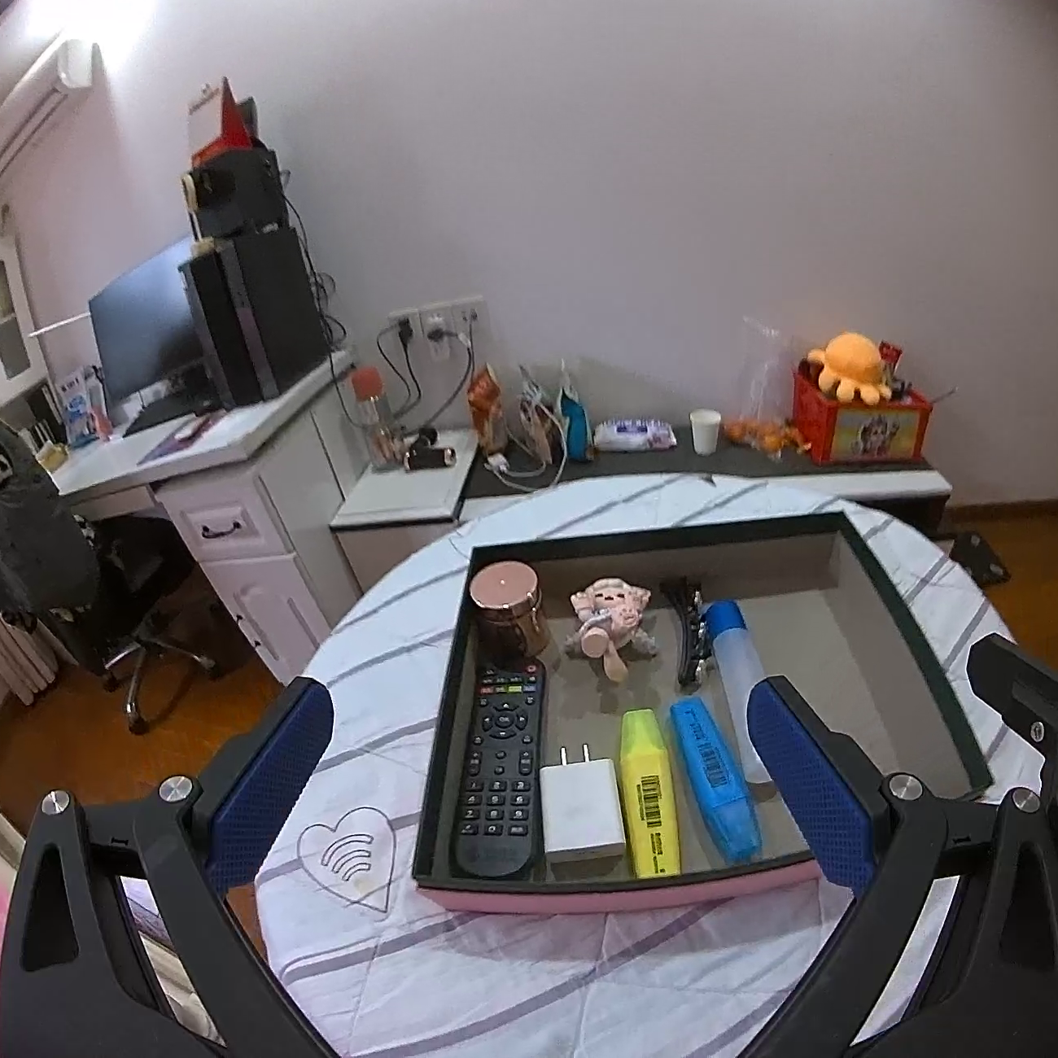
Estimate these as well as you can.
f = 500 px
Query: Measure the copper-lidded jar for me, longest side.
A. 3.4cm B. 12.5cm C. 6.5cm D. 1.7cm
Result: C
